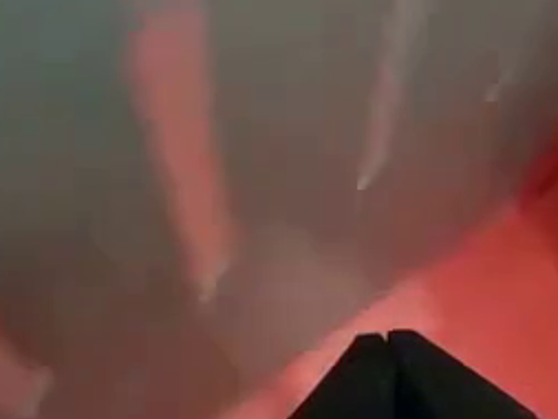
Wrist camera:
**camera to the point at column 378, row 415 distance pls
Use centimetres. Round it.**
7 cm.

**Guess how far the point at column 373, row 400 is from the lens. Use centimetres. Round it.**
8 cm.

**Please tell me the depth of the point at column 342, row 380 as seen from the camera. Use centimetres. Round it.**
8 cm.

**Compute the norm of the vector from the point at column 373, row 400 to the point at column 395, row 373. Use centimetres. Round it.**
1 cm.

**distance camera the point at column 323, row 400
Use centimetres. Round it.**
8 cm.

**what depth is the point at column 395, row 373 at
Use centimetres. Round it.**
9 cm.

